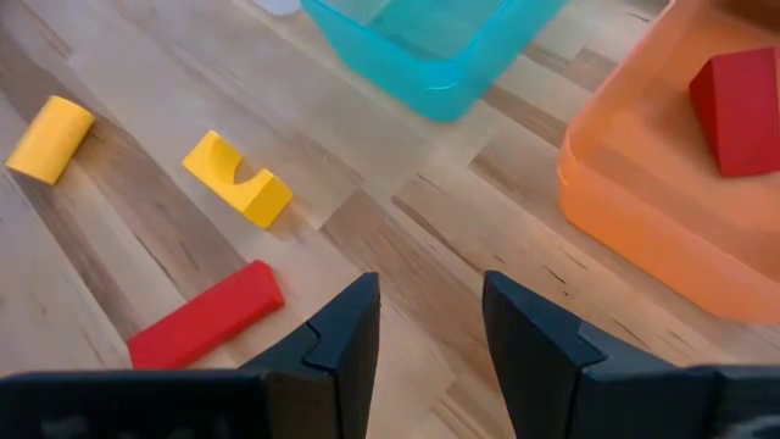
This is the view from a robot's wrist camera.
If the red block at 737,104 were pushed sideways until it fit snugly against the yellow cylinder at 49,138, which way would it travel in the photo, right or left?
Left.
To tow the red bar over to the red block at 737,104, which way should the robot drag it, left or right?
Right.
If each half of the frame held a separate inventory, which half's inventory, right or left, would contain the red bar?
Left.
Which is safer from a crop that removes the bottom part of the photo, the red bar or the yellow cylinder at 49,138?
The yellow cylinder.
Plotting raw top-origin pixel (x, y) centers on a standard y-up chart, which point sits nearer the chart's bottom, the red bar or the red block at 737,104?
The red block.
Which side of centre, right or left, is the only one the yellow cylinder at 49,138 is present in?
Left.
